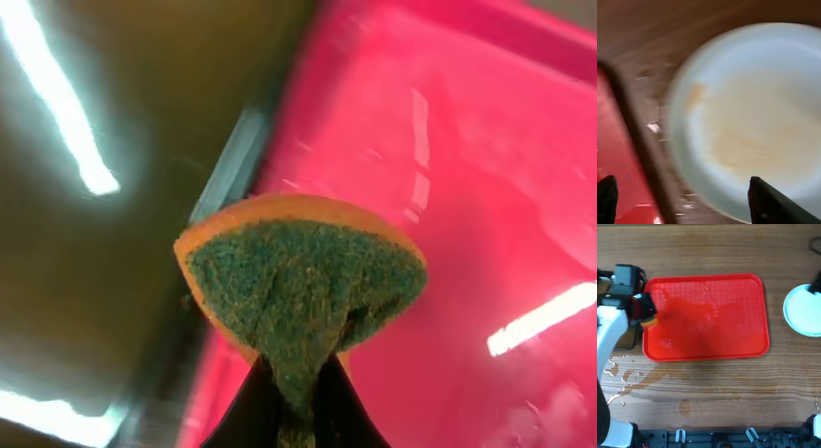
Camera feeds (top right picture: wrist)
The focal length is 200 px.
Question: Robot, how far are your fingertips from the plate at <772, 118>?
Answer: 13.9 centimeters

